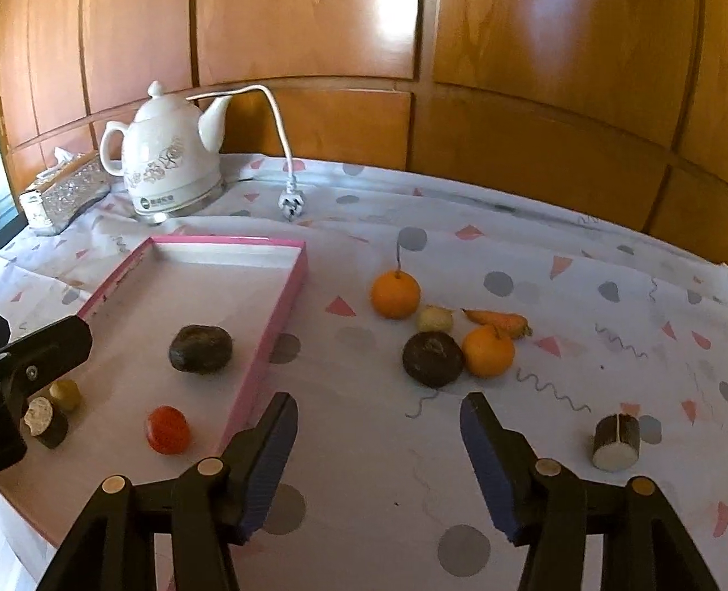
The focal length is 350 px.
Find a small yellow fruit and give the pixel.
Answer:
(65, 394)

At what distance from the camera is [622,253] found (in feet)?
1.21

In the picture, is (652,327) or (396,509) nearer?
(396,509)

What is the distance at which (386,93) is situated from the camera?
0.42 metres

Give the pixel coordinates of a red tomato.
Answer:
(168, 430)

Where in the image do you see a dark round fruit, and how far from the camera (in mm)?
[200,348], 209 mm

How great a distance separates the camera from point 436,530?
0.15m

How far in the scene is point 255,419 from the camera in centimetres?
20.3

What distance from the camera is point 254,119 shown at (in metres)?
0.48

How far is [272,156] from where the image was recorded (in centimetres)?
51.5

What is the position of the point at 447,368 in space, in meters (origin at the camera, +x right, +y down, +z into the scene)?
(0.055, 0.049, 0.224)

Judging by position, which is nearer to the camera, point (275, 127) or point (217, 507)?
point (217, 507)

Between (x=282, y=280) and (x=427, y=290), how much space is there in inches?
5.16

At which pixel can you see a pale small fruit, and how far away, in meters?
(434, 318), 0.261 meters

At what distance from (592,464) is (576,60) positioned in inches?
17.66

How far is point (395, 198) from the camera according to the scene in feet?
1.45

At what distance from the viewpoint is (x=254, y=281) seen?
1.006 feet

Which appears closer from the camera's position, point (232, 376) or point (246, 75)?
point (232, 376)

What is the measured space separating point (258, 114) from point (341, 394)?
45.8cm

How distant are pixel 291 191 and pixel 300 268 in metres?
0.15

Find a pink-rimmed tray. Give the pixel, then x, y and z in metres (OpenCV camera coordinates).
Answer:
(283, 300), at (-0.061, 0.004, 0.257)

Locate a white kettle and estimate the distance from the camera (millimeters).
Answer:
(168,165), 377 millimeters

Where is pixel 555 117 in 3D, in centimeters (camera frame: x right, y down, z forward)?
(24.9, -23.8, 36.4)
